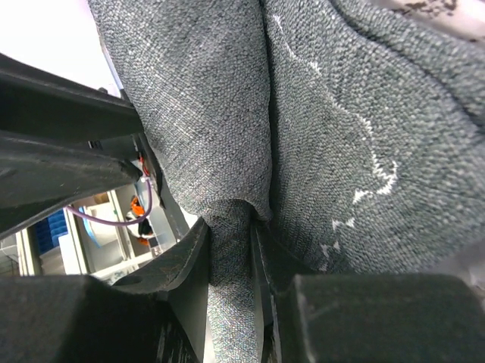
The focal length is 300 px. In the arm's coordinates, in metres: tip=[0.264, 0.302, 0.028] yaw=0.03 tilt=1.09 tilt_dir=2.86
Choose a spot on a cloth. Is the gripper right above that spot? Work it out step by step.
Cloth: pixel (332, 113)
Where the gripper would land: (253, 214)
Gap right in the image ~ 0.042 m
Gap up in the image ~ 0.068 m
Image right, in the arm's axes = (cos(yaw), sin(yaw)) = (cos(0.03), sin(0.03)) = (1.000, 0.030)
Image up, in the arm's axes = (-sin(yaw), cos(yaw)) = (-0.030, 1.000)
Move = gap right * image right + gap up * image up = 0.042 * (1.000, 0.030) + 0.068 * (-0.030, 1.000) = (0.040, 0.069) m
Target = tip + move = (0.264, 0.302) + (0.040, 0.069) = (0.304, 0.371) m
Length of the move = sqrt(0.040**2 + 0.069**2) = 0.080 m
Lined up (within 0.02 m)? 0.080 >= 0.02, so no
